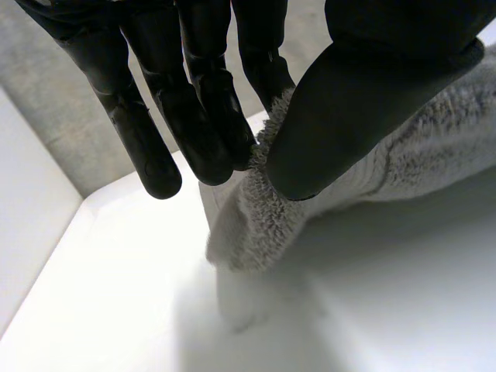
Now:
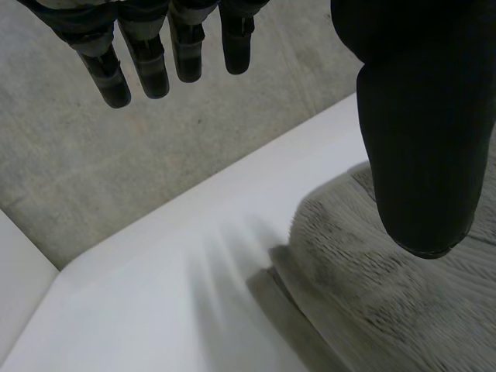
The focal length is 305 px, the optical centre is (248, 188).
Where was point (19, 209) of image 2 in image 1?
[56, 147]
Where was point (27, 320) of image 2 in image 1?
[67, 224]
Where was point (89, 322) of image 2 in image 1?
[119, 219]
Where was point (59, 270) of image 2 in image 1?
[84, 197]
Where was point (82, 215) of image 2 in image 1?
[103, 157]
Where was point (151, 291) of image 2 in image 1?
[163, 201]
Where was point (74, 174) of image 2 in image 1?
[100, 123]
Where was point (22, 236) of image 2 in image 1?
[57, 168]
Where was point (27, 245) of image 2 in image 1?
[61, 175]
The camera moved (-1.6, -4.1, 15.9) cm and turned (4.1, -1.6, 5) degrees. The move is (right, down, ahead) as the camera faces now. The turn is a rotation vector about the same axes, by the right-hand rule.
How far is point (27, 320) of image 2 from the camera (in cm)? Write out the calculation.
In image 1: (67, 224)
Lens distortion: small
With the camera's turn undone = (67, 224) rotated by (-4.1, 1.6, -5) degrees = (81, 261)
Parallax in y = 261 − 320 = -59 px
Pixels from centre = 261 − 188 = 73 px
Depth = (focal length × move down − pixels from centre × move ahead) / parallax = (305 × (-4.1) − 73 × 15.9) / (-59) = (-1250.5 − 1160.7) / (-59) = -2411.2 / (-59) = 40.9 cm
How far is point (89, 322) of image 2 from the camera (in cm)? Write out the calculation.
In image 1: (119, 219)
Lens distortion: small
With the camera's turn undone = (119, 219) rotated by (-4.1, 1.6, -5) degrees = (132, 252)
Parallax in y = 252 − 322 = -70 px
Pixels from centre = 252 − 188 = 64 px
Depth = (focal length × move down − pixels from centre × move ahead) / parallax = (305 × (-4.1) − 64 × 15.9) / (-70) = (-1250.5 − 1017.6) / (-70) = -2268.1 / (-70) = 32.4 cm
